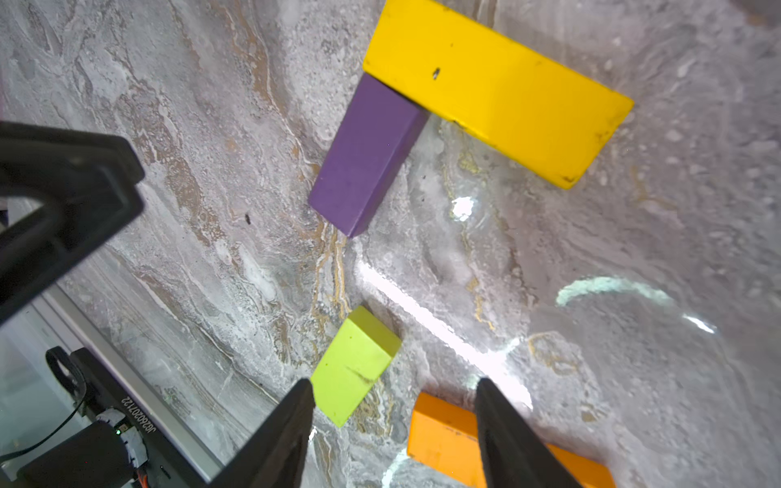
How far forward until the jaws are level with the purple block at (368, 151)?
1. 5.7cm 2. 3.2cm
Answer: 1
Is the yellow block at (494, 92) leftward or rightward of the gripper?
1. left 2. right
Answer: 2
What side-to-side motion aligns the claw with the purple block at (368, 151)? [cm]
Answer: 1.1cm to the left
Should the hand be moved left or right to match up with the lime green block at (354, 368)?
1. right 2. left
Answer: 2
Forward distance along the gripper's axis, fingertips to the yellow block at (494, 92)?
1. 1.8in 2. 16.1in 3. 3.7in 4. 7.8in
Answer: 1
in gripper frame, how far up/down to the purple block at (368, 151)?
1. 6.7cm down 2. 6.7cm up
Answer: 2
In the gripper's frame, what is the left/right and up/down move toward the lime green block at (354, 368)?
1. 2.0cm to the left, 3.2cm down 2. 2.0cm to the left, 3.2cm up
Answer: 1
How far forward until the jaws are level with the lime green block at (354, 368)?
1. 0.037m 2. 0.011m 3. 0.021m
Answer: 1
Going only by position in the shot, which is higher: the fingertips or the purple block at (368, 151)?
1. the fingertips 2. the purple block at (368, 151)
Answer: 2
